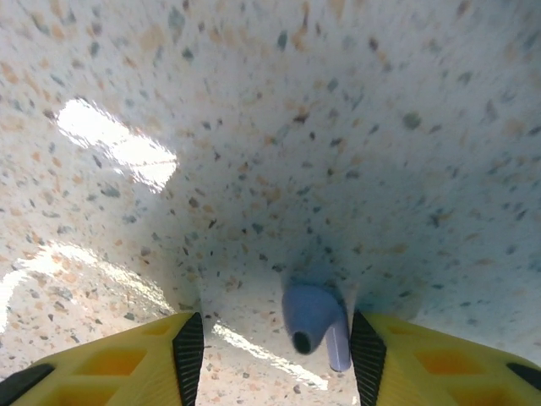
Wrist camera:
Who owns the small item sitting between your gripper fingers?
I can't tell who owns it from the photo.

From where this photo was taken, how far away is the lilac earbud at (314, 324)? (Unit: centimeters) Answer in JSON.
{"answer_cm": 8.0}

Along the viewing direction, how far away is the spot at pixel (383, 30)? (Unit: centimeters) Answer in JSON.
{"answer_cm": 6.2}

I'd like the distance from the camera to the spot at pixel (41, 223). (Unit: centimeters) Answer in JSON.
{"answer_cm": 8.5}

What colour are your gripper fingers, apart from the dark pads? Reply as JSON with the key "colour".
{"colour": "yellow"}

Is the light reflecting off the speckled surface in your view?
Yes, there are bright glare streaks on the surface, mostly on the left side and near the bottom.

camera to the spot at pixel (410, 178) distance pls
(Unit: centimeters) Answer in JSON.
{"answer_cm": 7.3}

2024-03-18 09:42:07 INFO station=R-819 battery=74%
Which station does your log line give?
The log line gives the station as R-819.

